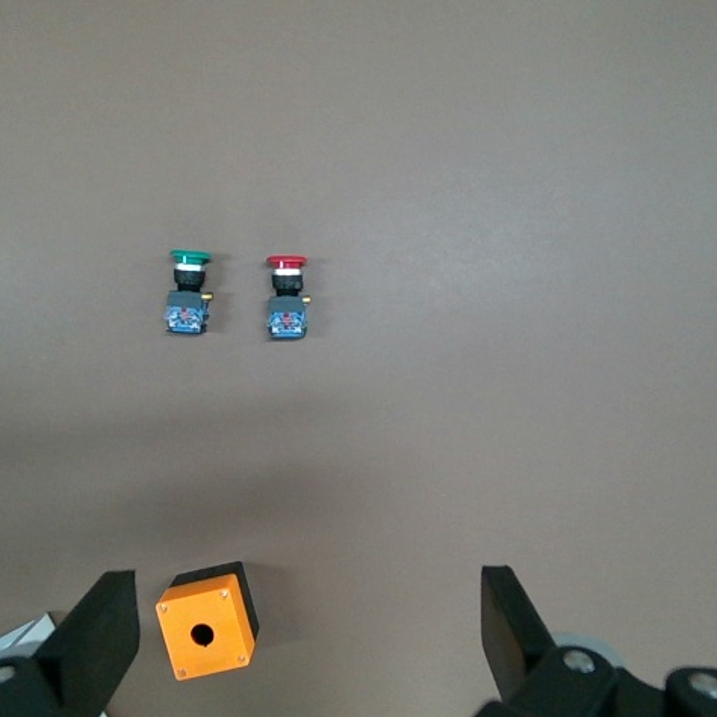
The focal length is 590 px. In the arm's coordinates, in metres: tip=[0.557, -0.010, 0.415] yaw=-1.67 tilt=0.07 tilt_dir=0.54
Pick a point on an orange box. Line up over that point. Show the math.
Orange box: at (204, 611)
Spot straight below the gripper: (350, 398)
Gap right in the picture ≈ -0.137 m
Gap up in the picture ≈ -0.191 m
Picture right, in the arm's axes = (cos(yaw), sin(yaw)) = (cos(-1.67), sin(-1.67)) = (-0.099, -0.995)
Picture up, in the arm's axes = (-sin(yaw), cos(yaw)) = (0.995, -0.099)
Move = gap right × picture right + gap up × picture up = -0.137 × (-0.099, -0.995) + (-0.191) × (0.995, -0.099) = (-0.176, 0.155) m
Goal = tip + move = (0.557, -0.010) + (-0.176, 0.155) = (0.381, 0.145) m
Distance to move = √((-0.176)² + 0.155²) = 0.235 m
Already lined up (within 0.02 m)? 0.235 ≥ 0.02, so no
